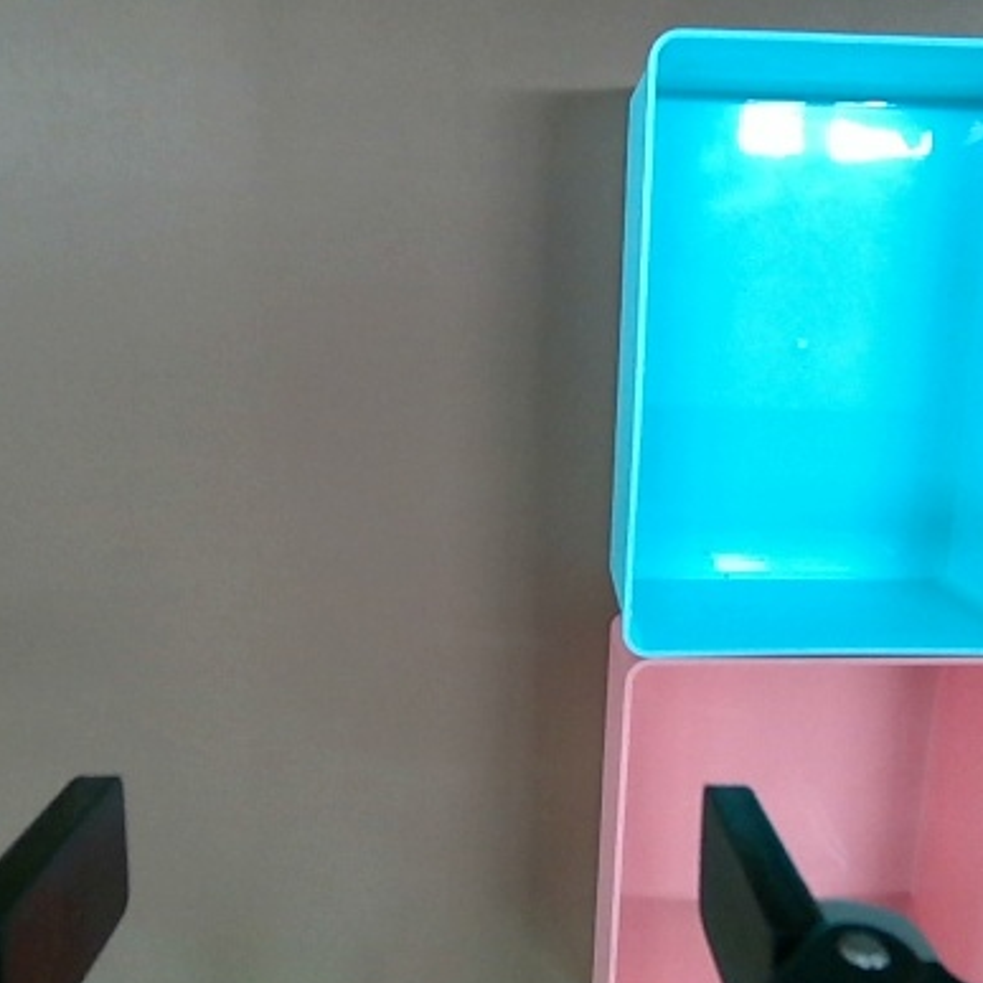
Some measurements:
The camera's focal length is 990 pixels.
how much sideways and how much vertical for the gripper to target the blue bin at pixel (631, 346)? right by 94 mm, up by 71 mm
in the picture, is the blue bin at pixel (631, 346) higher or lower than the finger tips higher
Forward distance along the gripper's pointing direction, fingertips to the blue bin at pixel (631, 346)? 388 mm
